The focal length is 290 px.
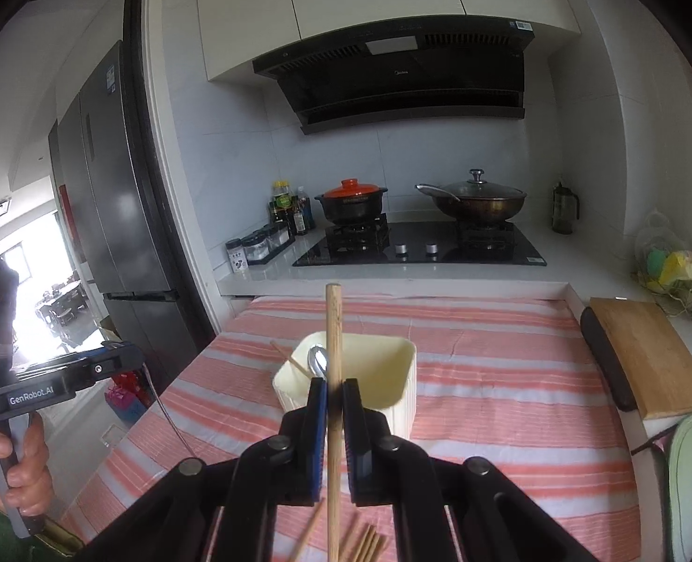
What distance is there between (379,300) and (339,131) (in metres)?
0.816

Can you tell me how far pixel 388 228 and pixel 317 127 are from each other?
1.674 ft

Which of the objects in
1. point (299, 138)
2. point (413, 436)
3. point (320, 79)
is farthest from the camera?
point (299, 138)

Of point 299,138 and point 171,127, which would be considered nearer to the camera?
point 171,127

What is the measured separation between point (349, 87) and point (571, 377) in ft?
3.536

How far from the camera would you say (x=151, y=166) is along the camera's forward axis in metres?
0.678

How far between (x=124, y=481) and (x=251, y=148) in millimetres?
1187

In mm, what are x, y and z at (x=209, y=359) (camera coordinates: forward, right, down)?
(589, -313, 176)

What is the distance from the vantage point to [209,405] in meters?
0.456

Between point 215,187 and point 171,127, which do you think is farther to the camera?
point 215,187

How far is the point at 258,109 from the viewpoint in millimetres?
1084

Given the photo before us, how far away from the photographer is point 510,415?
13.45 inches

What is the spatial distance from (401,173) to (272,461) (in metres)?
1.206

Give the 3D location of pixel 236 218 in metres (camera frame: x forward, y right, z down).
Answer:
(0.998, -0.400, -0.237)

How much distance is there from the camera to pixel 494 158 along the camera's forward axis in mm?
975

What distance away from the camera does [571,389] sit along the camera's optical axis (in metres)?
0.347

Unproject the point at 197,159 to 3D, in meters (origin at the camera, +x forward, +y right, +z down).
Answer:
(0.791, -0.476, -0.408)

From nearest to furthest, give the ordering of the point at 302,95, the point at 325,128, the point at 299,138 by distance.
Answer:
the point at 302,95 → the point at 325,128 → the point at 299,138

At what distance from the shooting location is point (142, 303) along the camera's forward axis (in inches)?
40.75

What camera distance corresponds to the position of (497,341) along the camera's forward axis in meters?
0.503

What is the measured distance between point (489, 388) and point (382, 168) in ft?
3.249

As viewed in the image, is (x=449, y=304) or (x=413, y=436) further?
(x=449, y=304)

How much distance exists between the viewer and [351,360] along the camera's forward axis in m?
0.409
